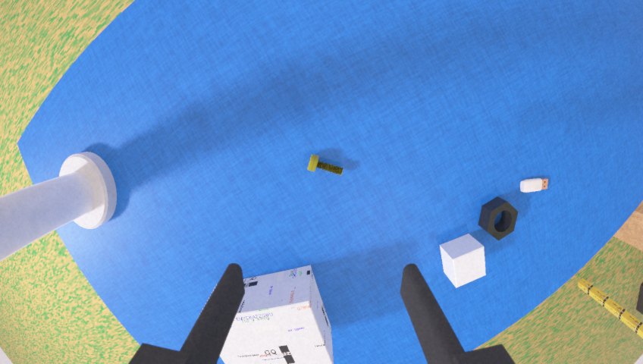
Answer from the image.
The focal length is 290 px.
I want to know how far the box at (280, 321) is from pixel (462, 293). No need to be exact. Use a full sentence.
Taking depth into account, the box at (280, 321) and pixel (462, 293) are 22 centimetres apart.
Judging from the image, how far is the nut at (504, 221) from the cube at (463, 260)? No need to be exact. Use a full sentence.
The vector from the nut at (504, 221) to the cube at (463, 260) has a length of 8 centimetres.
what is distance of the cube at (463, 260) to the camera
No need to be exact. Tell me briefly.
The cube at (463, 260) is at a depth of 26 centimetres.
